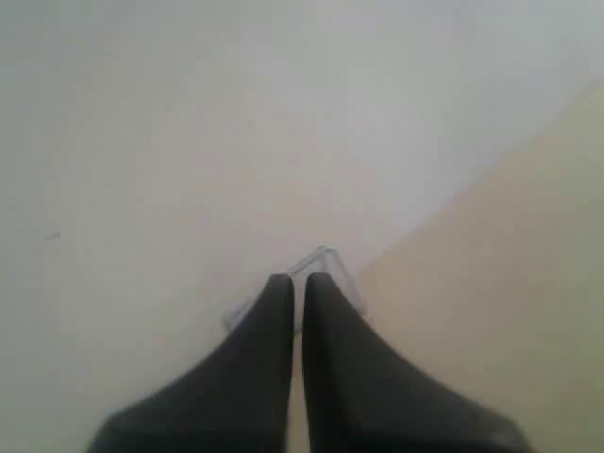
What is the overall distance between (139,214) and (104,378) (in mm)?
231

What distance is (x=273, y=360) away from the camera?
7.4 centimetres

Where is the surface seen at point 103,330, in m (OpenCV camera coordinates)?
(-0.272, 0.173, 0.647)

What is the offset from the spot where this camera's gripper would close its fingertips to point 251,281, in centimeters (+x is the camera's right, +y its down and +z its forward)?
(-8.0, 9.0, 62.3)

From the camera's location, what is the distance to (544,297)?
579 millimetres

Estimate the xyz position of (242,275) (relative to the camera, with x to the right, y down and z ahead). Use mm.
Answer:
(-92, 110, 735)

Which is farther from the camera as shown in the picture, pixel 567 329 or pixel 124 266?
pixel 124 266

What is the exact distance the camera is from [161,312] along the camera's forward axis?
0.682 m

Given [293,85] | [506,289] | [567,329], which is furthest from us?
[293,85]

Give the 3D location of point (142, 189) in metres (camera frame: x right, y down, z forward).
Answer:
(-0.224, -0.023, 0.664)

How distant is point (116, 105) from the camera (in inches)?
25.43

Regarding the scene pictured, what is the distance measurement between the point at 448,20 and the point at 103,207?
701mm

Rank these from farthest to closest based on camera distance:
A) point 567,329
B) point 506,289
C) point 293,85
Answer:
point 293,85 → point 506,289 → point 567,329

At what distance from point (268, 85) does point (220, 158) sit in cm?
14.4

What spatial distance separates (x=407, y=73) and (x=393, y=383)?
33.68 inches

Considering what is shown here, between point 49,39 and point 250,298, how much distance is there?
0.455 meters

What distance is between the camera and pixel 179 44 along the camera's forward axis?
0.683 m

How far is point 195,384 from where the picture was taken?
0.225 feet

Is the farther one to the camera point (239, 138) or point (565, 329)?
point (239, 138)

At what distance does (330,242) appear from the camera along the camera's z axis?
2.661 feet

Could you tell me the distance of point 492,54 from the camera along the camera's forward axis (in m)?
0.938

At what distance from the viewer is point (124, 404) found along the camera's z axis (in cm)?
66.0

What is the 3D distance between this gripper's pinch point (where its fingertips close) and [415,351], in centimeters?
51.9

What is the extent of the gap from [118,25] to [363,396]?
69.4cm

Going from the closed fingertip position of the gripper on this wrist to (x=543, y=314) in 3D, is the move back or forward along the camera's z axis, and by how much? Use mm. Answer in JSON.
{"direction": "forward", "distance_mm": 433}

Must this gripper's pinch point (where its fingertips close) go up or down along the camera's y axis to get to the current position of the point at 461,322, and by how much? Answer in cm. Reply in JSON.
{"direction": "down", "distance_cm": 12.0}

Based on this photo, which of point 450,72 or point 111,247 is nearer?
point 111,247
